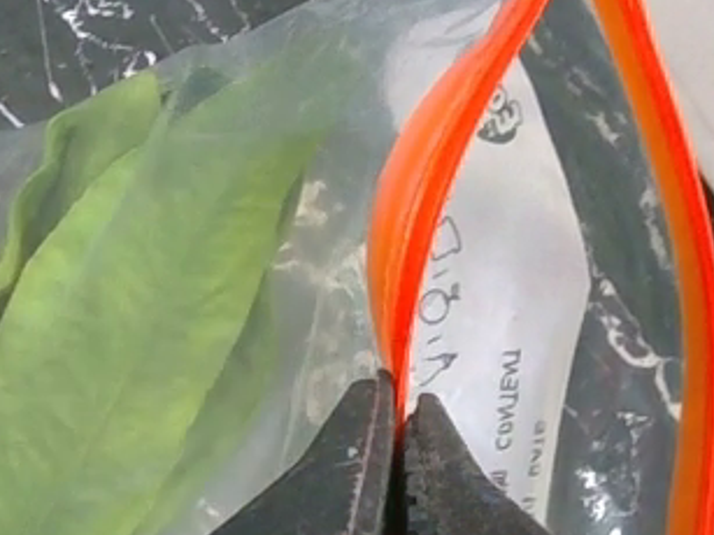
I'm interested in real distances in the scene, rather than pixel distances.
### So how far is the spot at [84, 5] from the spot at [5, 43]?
~3.4 centimetres

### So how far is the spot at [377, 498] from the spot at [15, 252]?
~26.5 centimetres

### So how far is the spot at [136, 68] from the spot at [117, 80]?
~1.0 centimetres

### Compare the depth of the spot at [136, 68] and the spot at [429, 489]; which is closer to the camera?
the spot at [429, 489]

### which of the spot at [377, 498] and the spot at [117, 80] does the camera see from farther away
the spot at [117, 80]

